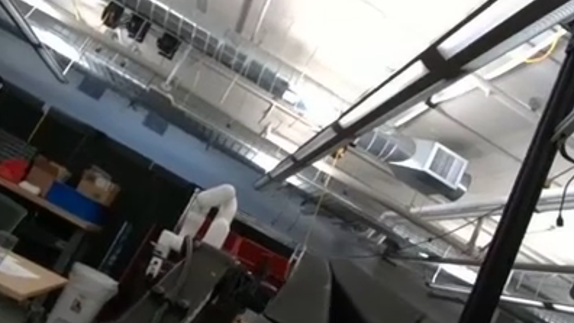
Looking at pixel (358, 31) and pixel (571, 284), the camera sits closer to pixel (358, 31).
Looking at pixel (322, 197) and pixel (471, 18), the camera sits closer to pixel (471, 18).
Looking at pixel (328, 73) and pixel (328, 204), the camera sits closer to pixel (328, 73).
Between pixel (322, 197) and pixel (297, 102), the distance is 146 centimetres.
